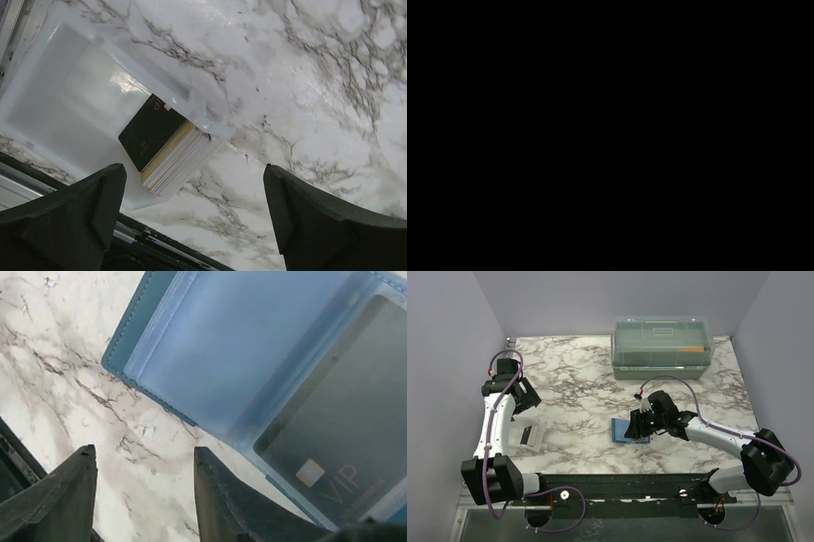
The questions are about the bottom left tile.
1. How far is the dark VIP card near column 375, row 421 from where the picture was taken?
16.2cm.
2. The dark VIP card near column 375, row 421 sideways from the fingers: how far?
Right by 9.2cm.
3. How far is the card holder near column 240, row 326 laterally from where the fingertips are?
Right by 4.1cm.
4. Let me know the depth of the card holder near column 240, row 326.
17.8cm.
